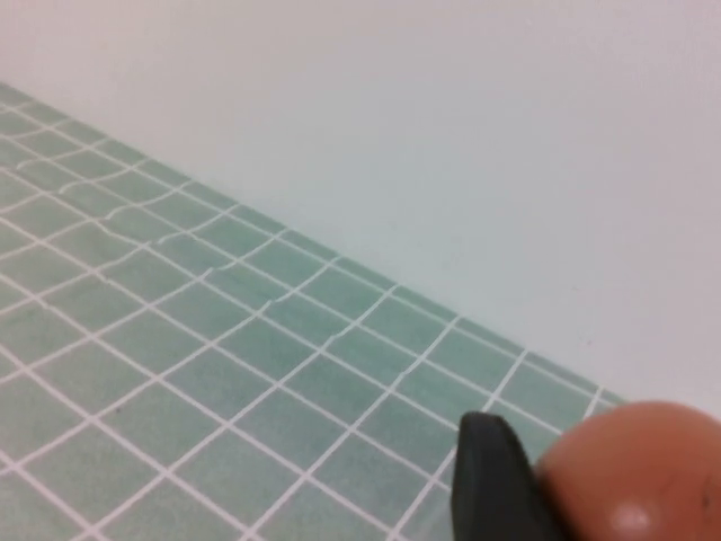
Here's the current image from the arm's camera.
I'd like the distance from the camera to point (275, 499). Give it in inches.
~11.7 in
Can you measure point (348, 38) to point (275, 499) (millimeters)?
~266 mm
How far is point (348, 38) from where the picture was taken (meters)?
~0.408 m
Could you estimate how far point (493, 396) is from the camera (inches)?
~15.1 in
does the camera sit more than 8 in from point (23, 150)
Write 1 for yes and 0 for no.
1
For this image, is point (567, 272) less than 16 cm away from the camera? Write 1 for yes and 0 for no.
0
